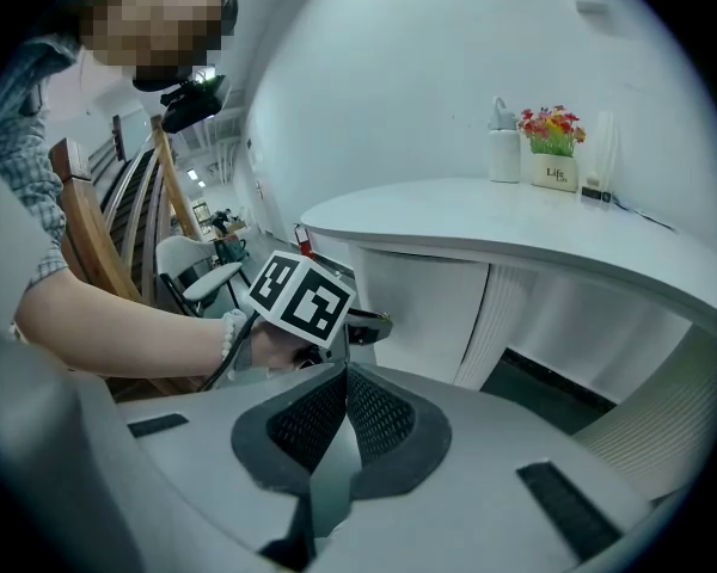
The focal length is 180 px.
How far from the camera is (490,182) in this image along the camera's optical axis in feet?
1.251

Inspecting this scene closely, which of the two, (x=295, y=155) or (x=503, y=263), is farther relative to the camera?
(x=295, y=155)

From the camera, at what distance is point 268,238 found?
141.36 inches

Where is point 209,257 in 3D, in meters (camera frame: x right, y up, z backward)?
(-1.129, 0.213, -1.123)

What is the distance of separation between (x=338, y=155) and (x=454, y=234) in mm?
1145

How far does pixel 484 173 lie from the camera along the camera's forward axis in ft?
1.542

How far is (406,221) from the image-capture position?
16.4 centimetres

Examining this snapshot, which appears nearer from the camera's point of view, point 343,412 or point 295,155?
point 343,412

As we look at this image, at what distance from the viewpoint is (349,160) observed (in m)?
0.912

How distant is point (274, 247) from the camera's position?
113.84 inches

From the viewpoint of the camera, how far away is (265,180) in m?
2.334

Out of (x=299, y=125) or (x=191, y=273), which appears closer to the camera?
(x=299, y=125)

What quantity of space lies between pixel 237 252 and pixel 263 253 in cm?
43.9

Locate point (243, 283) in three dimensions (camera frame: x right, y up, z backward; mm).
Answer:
(-1294, 23, -1821)

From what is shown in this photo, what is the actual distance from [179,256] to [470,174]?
1.703 metres

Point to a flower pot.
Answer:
(552, 130)

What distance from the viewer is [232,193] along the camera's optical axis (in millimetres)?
4237

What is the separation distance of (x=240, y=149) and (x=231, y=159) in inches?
45.62
